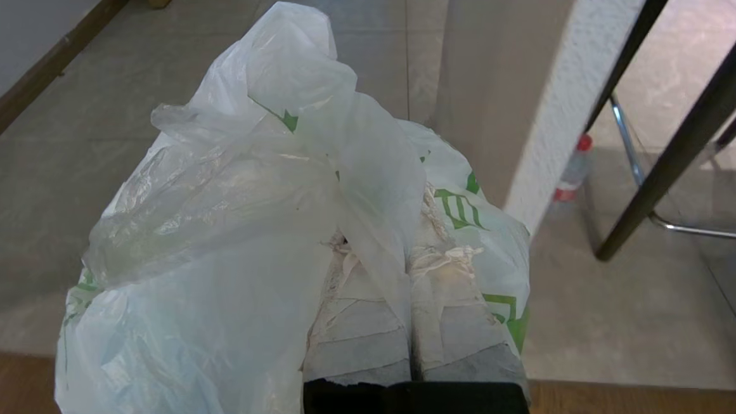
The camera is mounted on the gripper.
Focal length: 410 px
The range from the camera to the spot at (621, 239) is 81.3 cm.
Relative to the camera, the spot at (664, 207) sits at a depth of 98.7 cm.
The depth of the spot at (675, 103) is 122.8 cm.
A string stretched from the spot at (621, 239) to the spot at (562, 400) would measure 33.3 cm.
